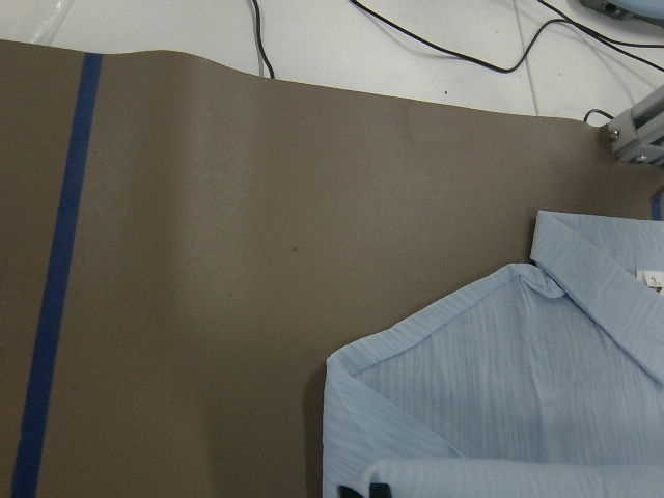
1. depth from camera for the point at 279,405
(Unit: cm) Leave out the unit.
24.7
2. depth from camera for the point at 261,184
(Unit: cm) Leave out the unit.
28.6
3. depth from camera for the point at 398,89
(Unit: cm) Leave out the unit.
47.7
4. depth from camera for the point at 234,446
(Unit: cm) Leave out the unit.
23.5
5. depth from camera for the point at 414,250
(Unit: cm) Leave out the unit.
29.9
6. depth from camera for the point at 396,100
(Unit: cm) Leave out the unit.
33.5
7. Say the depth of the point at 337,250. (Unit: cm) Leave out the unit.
28.5
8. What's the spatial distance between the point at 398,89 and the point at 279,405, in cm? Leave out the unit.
34.4
